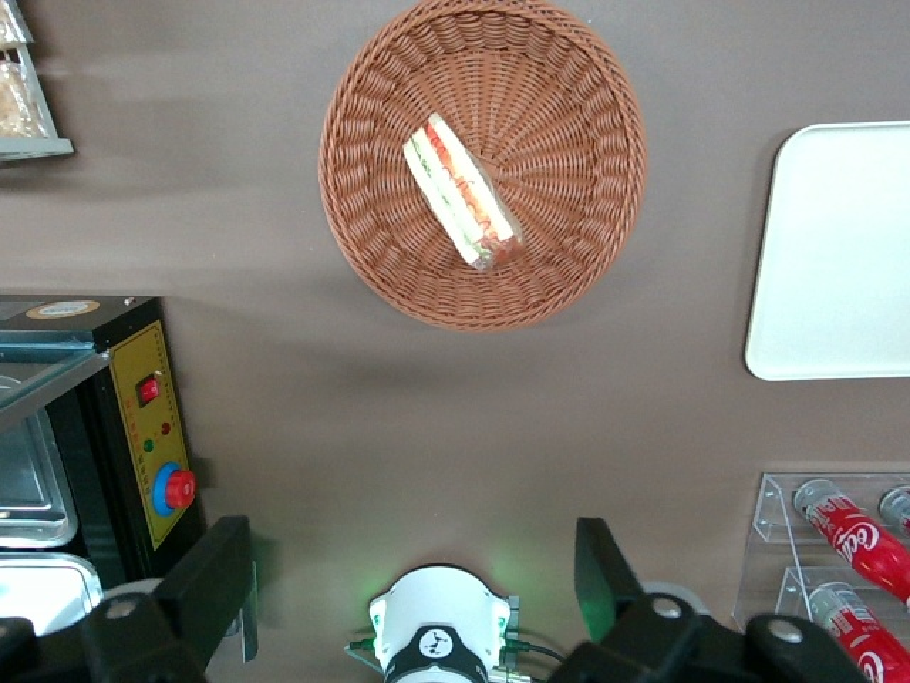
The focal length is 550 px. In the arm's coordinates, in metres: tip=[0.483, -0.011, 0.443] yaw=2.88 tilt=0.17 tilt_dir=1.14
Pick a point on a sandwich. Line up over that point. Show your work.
Sandwich: pixel (458, 194)
Spot straight below the gripper: (455, 264)
Error right in the picture ~ 0.006 m
Error up in the picture ~ 0.076 m
Picture right, in the arm's axes = (cos(yaw), sin(yaw)) = (cos(2.88), sin(2.88)) = (-0.966, 0.259)
Picture up, in the arm's axes = (-sin(yaw), cos(yaw)) = (-0.259, -0.966)
Move = error right * picture right + error up * picture up = 0.006 * (-0.966, 0.259) + 0.076 * (-0.259, -0.966) = (-0.025, -0.072) m
Target = tip + move = (0.483, -0.011) + (-0.025, -0.072) = (0.458, -0.083) m
Distance to move = sqrt((-0.025)**2 + (-0.072)**2) = 0.076 m
Lined up before the move (within 0.02 m)? 0.076 >= 0.02, so no
